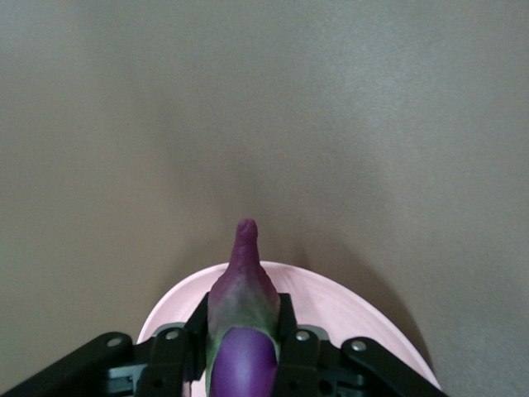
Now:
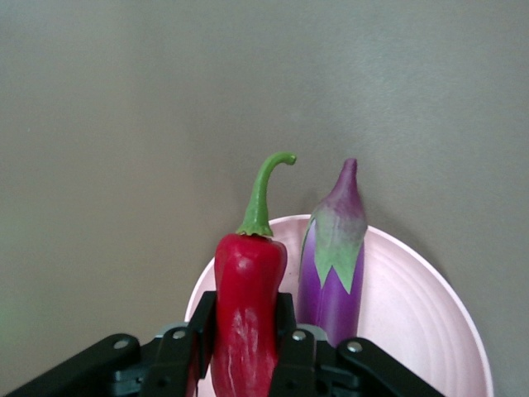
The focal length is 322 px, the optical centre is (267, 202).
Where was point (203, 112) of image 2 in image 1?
[136, 138]
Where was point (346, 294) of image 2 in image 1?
hidden
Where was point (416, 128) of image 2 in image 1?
[367, 149]
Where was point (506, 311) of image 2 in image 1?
[479, 360]
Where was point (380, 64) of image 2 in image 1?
[323, 74]
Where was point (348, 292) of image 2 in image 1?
hidden
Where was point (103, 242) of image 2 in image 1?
[49, 284]
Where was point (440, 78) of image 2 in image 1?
[391, 87]
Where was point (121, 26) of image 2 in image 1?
[41, 41]
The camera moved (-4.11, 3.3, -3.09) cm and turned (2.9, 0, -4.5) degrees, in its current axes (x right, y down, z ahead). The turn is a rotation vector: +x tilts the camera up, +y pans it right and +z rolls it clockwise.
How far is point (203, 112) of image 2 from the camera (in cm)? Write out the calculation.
In image 1: (136, 138)
Lens distortion: small
Without the rotation = (136, 138) rotated by (-2.9, 0, 4.5) degrees = (142, 145)
Parallax in x = 142 - 203 = -61 px
Pixels from centre = 142 - 267 = -125 px
Depth = (focal length · move right - pixels from centre · move ahead) / parallax = (322 · (-4.11) - (-125) · (-3.09)) / (-61) = (-1323.42 - 386.25) / (-61) = -1709.67 / (-61) = 28.0 cm
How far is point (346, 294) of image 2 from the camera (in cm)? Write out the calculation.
In image 1: hidden, so can't triangulate
Depth ≈ 17.1 cm
